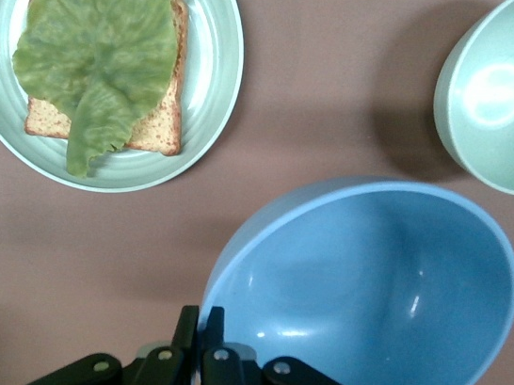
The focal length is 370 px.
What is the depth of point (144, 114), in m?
0.254
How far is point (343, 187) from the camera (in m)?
0.126
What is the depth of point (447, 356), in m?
0.170
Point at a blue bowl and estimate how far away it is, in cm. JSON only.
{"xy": [379, 280], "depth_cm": 19.3}
